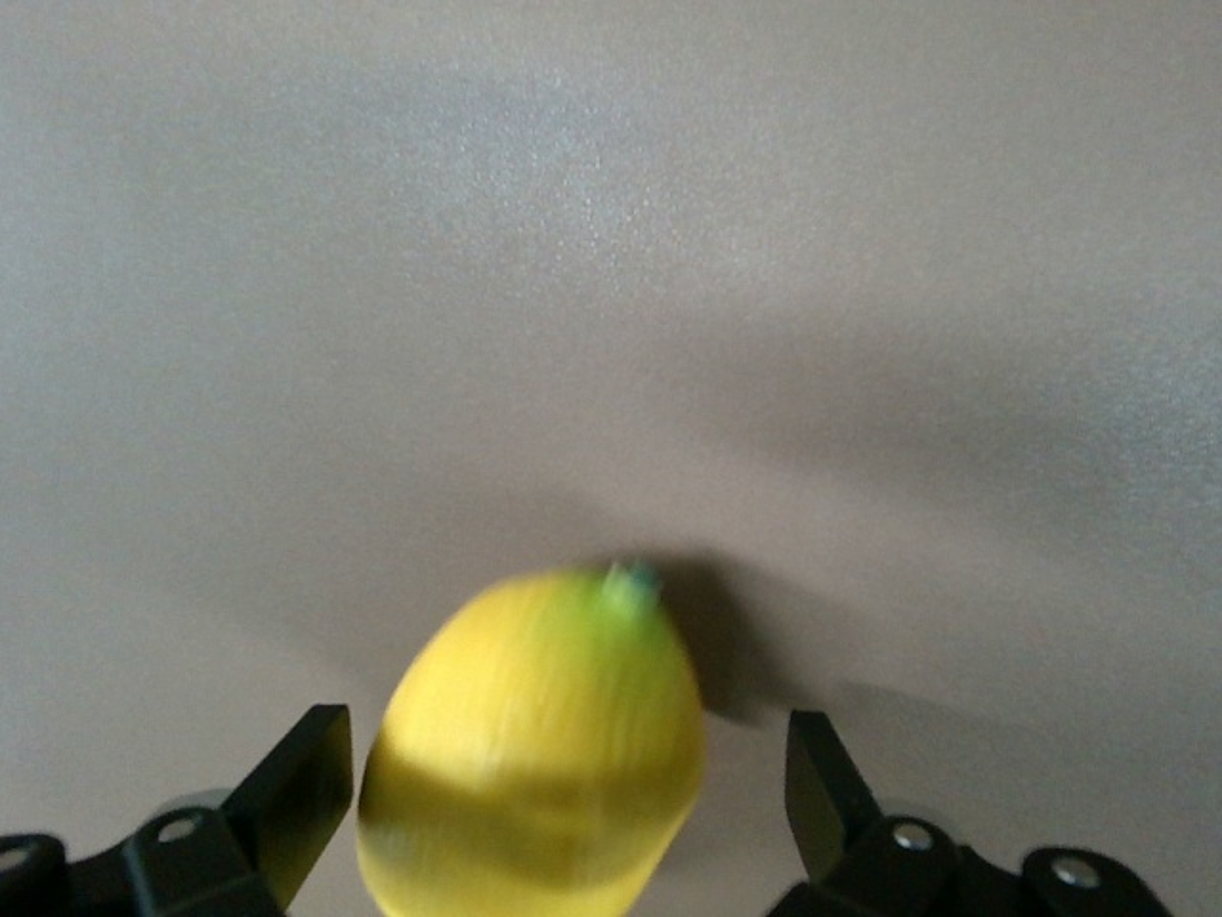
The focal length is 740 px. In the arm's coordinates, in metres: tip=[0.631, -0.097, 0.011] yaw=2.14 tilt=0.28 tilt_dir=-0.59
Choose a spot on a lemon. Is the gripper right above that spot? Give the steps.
Lemon: pixel (537, 763)
Where the gripper would land: (570, 746)
Offset right in the picture: about 0.010 m (measured parallel to the ground, though from here the point appears left of the landing spot)
Offset up in the picture: about 0.025 m (measured parallel to the ground, though from here the point appears below the landing spot)
Picture right, in the arm's axes = (cos(yaw), sin(yaw)) = (cos(2.14), sin(2.14)) = (-0.539, 0.842)
Picture up, in the arm's axes = (-sin(yaw), cos(yaw)) = (-0.842, -0.539)
Move = offset right * picture right + offset up * picture up = 0.010 * (-0.539, 0.842) + 0.025 * (-0.842, -0.539) = (-0.026, -0.005) m
Goal = tip + move = (0.631, -0.097) + (-0.026, -0.005) = (0.605, -0.102) m
Length of the move = sqrt((-0.026)^2 + (-0.005)^2) = 0.026 m
Lined up (within 0.02 m)? 0.026 >= 0.02, so no
